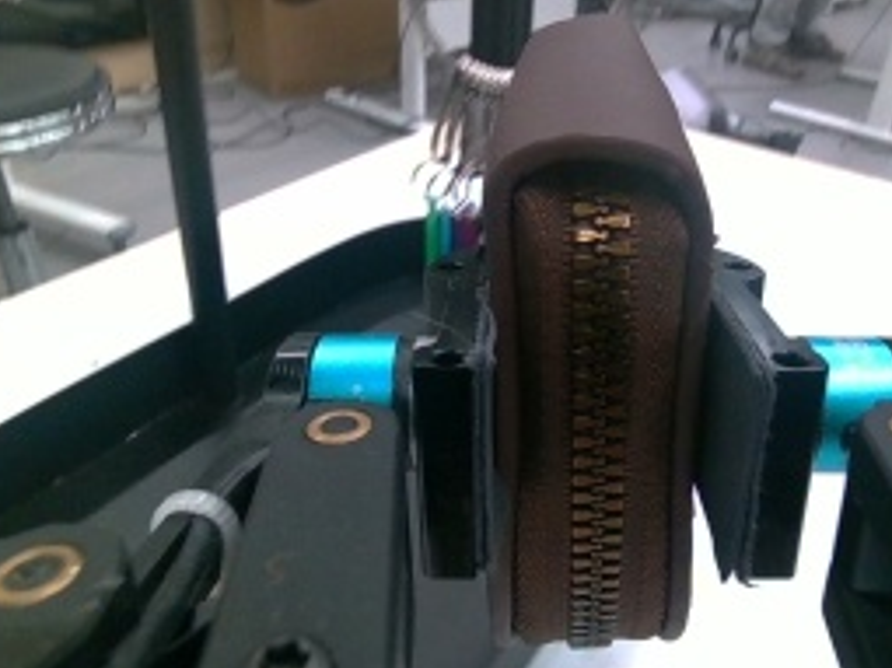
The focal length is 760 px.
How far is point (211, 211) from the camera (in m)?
0.23
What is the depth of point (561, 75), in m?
0.10
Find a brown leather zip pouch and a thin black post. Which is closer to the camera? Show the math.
Brown leather zip pouch: pixel (596, 194), depth ≈ 8.1 cm
Thin black post: pixel (498, 15), depth ≈ 127.2 cm
Compare the depths: 8.1 < 127.2
Answer: brown leather zip pouch
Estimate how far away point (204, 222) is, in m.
0.23
